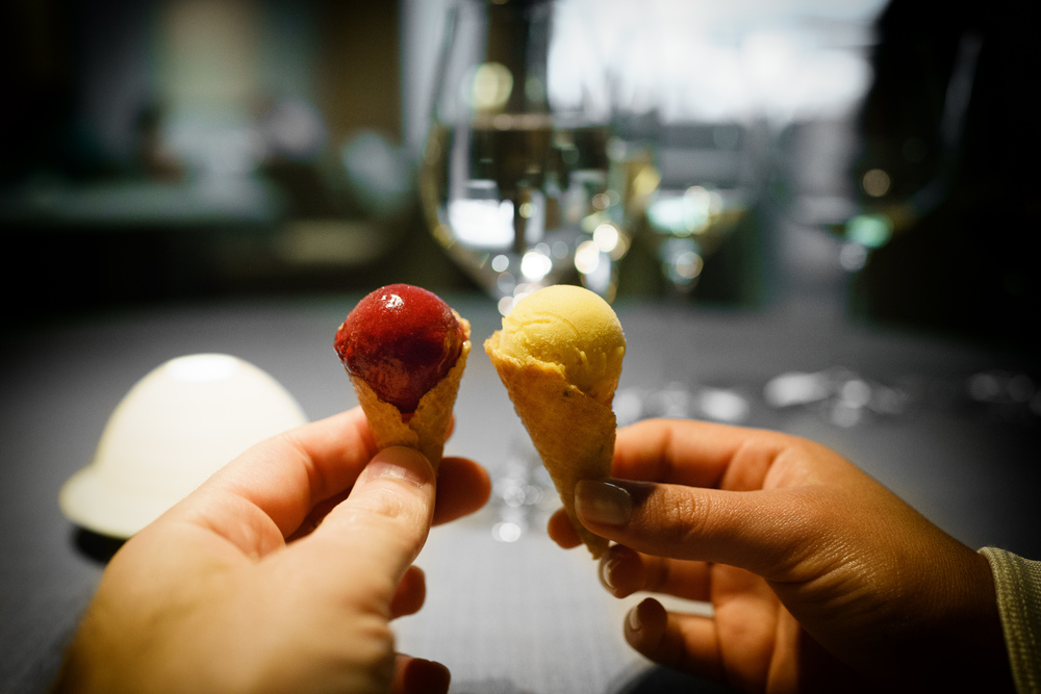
(1) depth from camera for the red sorbet scoop seen at [400, 342]
a: 9.5 centimetres
b: 41.1 centimetres
c: 4.6 centimetres
d: 19.8 centimetres
Solution: d: 19.8 centimetres
(2) Not the pixel distance, the real one: how far is the red sorbet scoop seen at [400, 342] from the spot at [472, 236]?
a: 7.6 centimetres
b: 15.1 centimetres
Solution: b: 15.1 centimetres
(3) If I drew a straight line from the mini ice cream cone seen at [561, 428] to the white dome-shaped object seen at [175, 439], how long would it be?
a: 16.1 centimetres
b: 24.4 centimetres
Solution: a: 16.1 centimetres
(4) I'd like the distance from the camera to the mini ice cream cone seen at [561, 428].
a: 12.8 centimetres
b: 21.7 centimetres
Solution: b: 21.7 centimetres
